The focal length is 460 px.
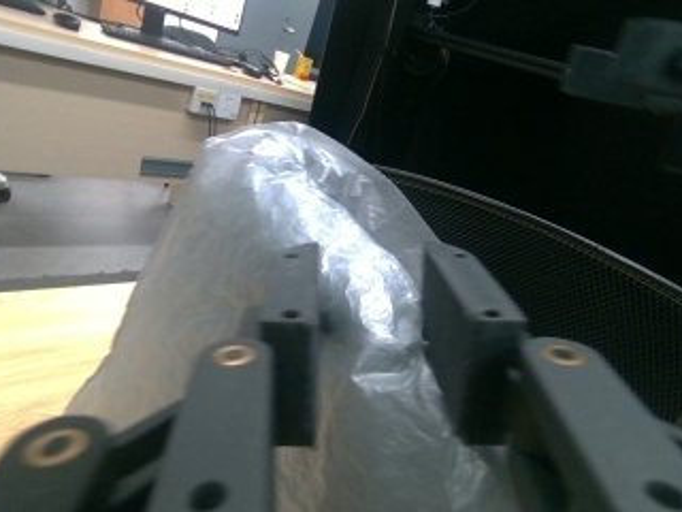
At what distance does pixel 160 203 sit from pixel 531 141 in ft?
5.478

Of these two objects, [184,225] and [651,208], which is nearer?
[184,225]

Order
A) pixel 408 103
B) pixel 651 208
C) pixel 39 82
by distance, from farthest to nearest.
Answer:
pixel 408 103
pixel 39 82
pixel 651 208

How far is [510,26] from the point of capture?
4.160 ft

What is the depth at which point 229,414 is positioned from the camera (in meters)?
0.060

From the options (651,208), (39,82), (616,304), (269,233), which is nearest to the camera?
(269,233)

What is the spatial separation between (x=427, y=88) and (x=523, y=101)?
351mm

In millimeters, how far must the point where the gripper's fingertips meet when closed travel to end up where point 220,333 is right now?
42

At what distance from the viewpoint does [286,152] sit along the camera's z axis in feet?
0.548

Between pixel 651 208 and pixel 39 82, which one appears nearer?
pixel 651 208

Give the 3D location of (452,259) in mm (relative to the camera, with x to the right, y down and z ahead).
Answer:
(25, 1, 106)

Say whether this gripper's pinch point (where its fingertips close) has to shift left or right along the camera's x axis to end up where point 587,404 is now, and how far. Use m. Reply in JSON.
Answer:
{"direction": "right", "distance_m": 0.027}

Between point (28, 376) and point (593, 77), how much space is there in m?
0.472

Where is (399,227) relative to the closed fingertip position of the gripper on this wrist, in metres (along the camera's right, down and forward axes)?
(0.014, -0.017, 0.047)

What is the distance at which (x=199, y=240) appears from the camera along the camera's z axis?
0.144 m

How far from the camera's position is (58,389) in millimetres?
386

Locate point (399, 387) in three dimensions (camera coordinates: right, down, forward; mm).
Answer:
(12, 26, 94)

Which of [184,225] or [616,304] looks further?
[616,304]

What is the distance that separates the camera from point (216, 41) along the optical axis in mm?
1853

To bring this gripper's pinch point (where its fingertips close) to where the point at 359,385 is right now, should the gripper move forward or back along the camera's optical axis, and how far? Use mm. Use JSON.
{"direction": "back", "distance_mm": 20}

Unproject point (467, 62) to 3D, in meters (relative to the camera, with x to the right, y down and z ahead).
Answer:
(0.378, -0.578, 1.396)

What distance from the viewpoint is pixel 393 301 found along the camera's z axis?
112 millimetres

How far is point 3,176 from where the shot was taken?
1.742m

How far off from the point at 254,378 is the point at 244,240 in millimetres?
70

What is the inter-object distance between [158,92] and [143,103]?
0.188 feet

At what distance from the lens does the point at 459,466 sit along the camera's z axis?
91 mm

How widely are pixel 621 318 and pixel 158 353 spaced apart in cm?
27.0
